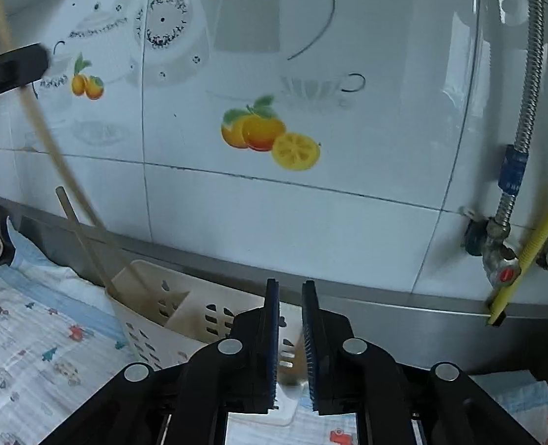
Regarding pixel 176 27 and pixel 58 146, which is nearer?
pixel 176 27

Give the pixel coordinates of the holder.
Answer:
[174, 311]

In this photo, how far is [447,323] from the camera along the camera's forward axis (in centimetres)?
30.3

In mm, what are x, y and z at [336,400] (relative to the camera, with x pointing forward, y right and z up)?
(60, 14, -42)

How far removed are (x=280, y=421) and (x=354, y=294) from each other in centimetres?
16.4

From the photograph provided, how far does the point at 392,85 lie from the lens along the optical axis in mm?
235

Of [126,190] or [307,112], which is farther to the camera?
[126,190]

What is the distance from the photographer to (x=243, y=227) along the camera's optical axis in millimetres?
336

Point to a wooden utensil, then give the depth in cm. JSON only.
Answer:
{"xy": [295, 363], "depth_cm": 23.8}

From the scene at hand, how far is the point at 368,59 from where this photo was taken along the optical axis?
9.02 inches

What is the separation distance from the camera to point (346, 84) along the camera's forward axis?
24.5 centimetres

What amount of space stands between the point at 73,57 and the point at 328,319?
1.366 ft

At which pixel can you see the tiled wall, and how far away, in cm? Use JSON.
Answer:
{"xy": [287, 76], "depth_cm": 25.3}

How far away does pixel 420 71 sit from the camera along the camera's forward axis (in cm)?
22.2

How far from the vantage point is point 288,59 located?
0.803 ft

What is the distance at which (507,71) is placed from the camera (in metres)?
0.20

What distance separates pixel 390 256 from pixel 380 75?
18.7 cm

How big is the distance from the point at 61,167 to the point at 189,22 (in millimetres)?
287

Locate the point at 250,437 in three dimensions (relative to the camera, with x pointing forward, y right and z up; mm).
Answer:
(262, -27, -230)

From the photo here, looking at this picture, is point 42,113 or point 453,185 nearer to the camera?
point 453,185
